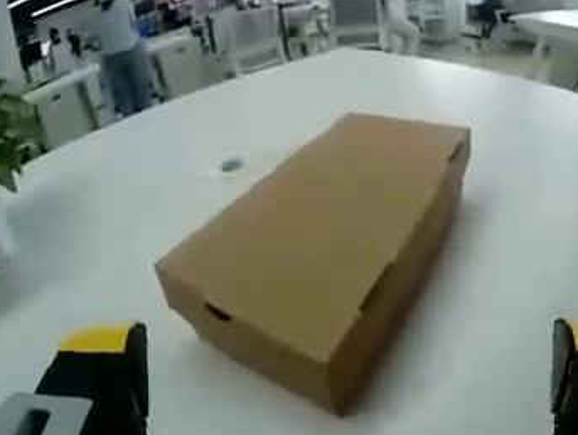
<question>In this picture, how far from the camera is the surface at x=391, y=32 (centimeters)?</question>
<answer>Somewhere near 299.2 cm.</answer>
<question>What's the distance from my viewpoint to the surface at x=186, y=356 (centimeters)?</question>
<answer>It's 29.5 cm away.</answer>
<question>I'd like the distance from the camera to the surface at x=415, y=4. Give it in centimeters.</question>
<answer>Roughly 376.8 cm.</answer>
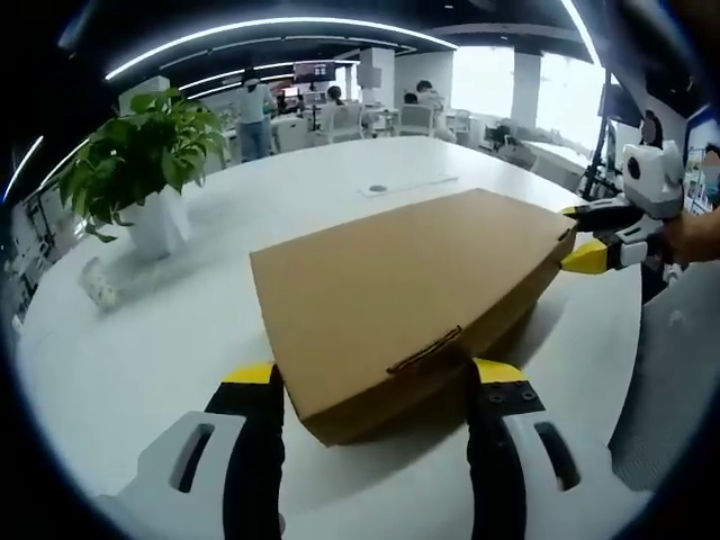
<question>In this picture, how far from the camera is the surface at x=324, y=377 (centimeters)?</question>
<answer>Somewhere near 8.8 cm.</answer>
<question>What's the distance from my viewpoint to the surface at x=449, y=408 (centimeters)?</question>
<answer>It's 16.8 cm away.</answer>
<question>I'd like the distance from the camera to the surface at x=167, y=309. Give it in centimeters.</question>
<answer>Roughly 24.2 cm.</answer>
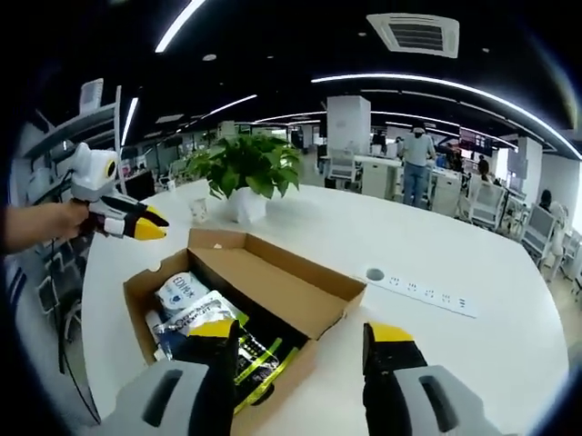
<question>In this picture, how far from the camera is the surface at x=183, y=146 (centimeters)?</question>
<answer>Somewhere near 497.1 cm.</answer>
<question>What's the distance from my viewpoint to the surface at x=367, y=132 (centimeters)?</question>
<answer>It's 452.0 cm away.</answer>
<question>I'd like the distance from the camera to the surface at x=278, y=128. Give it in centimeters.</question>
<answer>Roughly 517.0 cm.</answer>
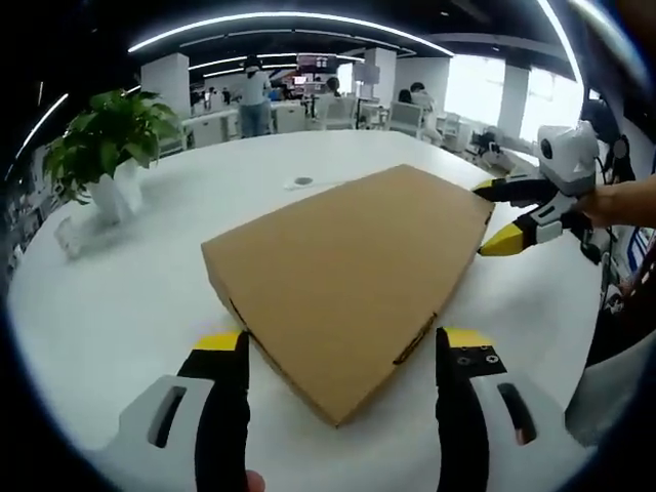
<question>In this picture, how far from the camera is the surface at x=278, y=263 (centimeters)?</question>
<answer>Somewhere near 13.4 cm.</answer>
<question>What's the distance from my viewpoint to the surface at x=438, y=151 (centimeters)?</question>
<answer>It's 78.9 cm away.</answer>
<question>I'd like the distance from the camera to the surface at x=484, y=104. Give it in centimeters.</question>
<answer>Roughly 330.4 cm.</answer>
